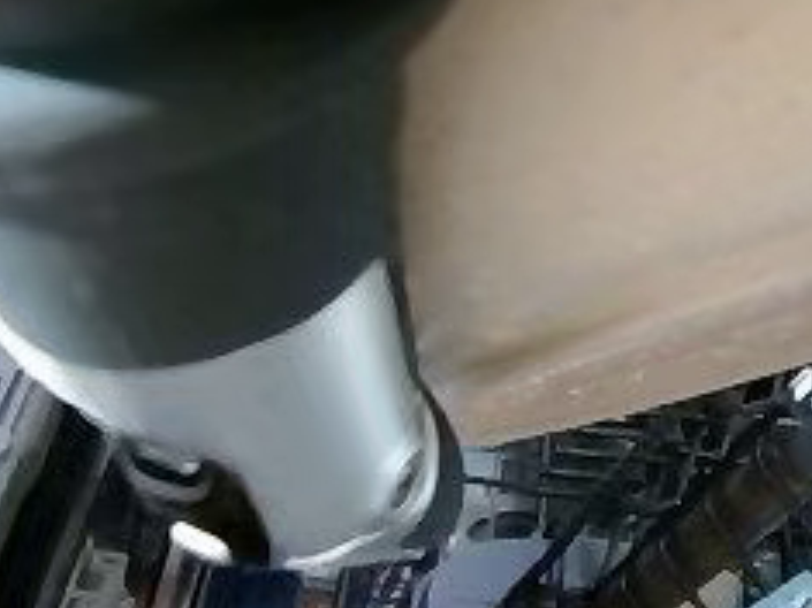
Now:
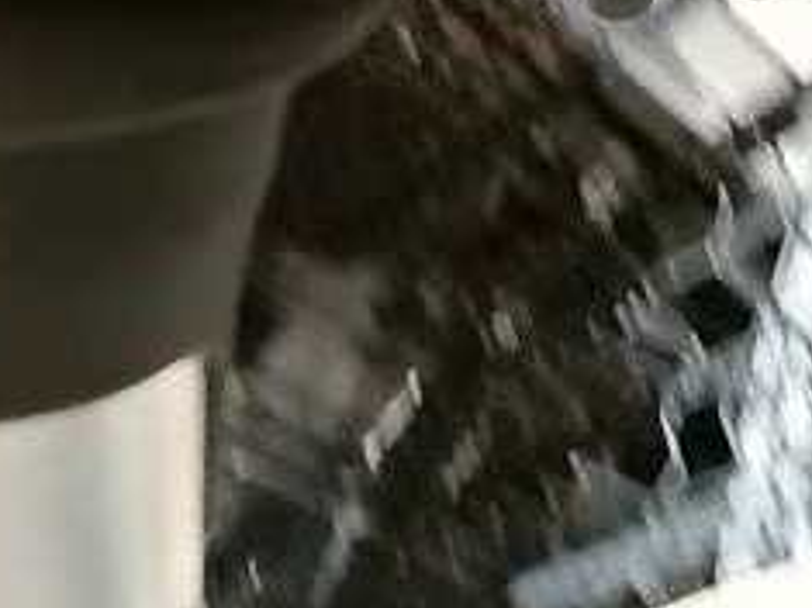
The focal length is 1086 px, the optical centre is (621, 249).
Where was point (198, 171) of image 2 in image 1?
on the gripper
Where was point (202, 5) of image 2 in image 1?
on the gripper
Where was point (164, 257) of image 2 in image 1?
on the gripper
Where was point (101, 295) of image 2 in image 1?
on the gripper
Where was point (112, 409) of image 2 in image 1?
on the gripper
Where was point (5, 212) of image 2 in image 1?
on the gripper
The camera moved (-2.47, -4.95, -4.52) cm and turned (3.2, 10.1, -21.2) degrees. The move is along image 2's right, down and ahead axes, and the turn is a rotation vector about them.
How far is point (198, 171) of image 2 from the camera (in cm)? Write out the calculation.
Match in image 1: it moves with the camera, so can't triangulate
Depth ~ 6.5 cm
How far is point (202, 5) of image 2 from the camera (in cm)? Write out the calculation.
Match in image 1: it moves with the camera, so can't triangulate
Depth ~ 5.8 cm
